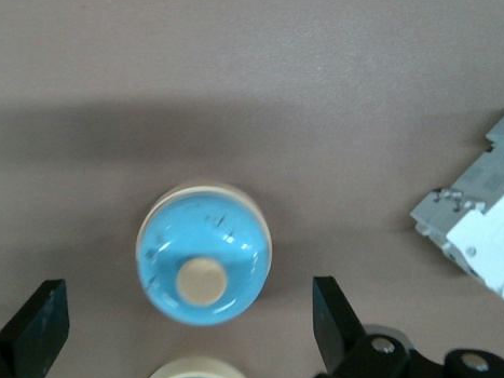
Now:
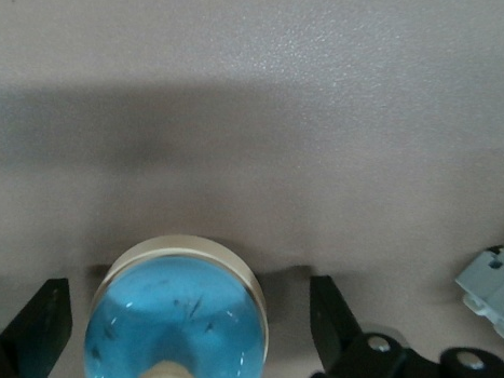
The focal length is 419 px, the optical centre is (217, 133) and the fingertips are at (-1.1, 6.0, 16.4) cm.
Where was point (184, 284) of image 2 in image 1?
[212, 208]
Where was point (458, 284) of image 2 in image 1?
[412, 217]
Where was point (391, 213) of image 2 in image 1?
[361, 167]
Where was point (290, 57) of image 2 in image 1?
[286, 48]
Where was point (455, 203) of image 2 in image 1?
[409, 156]
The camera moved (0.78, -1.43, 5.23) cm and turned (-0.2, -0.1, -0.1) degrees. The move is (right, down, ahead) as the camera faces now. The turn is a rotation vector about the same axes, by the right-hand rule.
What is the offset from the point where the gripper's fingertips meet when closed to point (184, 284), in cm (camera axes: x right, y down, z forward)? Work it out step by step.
Same point in image 1: (212, 208)
Lens distortion: small
Corrected for the turn = (212, 208) rotated by (0.2, 0.1, 0.1) degrees = (213, 206)
Disparity in y = 206 − 284 = -78 px
Pixels from centre = 206 − 133 = 73 px
Depth = (focal length × move down − pixels from centre × move ahead) / disparity = (419 × (-1.43) − 73 × 5.23) / (-78) = (-599.17 − 381.79) / (-78) = -980.96 / (-78) = 12.6 cm
Right of the camera = (x − centre x) × depth / focal length = (184 − 217) × 12.6 / 419 = -1.0 cm
Down from the camera = (y − centre y) × depth / focal length = (284 − 133) × 12.6 / 419 = 4.5 cm
From the fingertips = (right, down, depth) − fingertips = (-1.0, 4.5, 12.6) − (-1.1, 6.0, 16.4) = (0.1, -1.5, -3.8) cm
Between the fingers? no
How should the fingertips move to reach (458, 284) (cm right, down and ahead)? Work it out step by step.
Same point in image 1: (412, 217)
Lens distortion: small
Corrected for the turn = (412, 217) rotated by (0.2, 0.1, 0.1) degrees = (413, 216)
Disparity in y = 216 − 284 = -68 px
Pixels from centre = 216 − 133 = 83 px
Depth = (focal length × move down − pixels from centre × move ahead) / disparity = (419 × (-1.43) − 83 × 5.23) / (-68) = (-599.17 − 434.09) / (-68) = -1033.26 / (-68) = 15.2 cm
Right of the camera = (x − centre x) × depth / focal length = (458 − 217) × 15.2 / 419 = 8.7 cm
Down from the camera = (y − centre y) × depth / focal length = (284 − 133) × 15.2 / 419 = 5.5 cm
From the fingertips = (right, down, depth) − fingertips = (8.7, 5.5, 15.2) − (-1.1, 6.0, 16.4) = (9.8, -0.5, -1.2) cm
Between the fingers? no
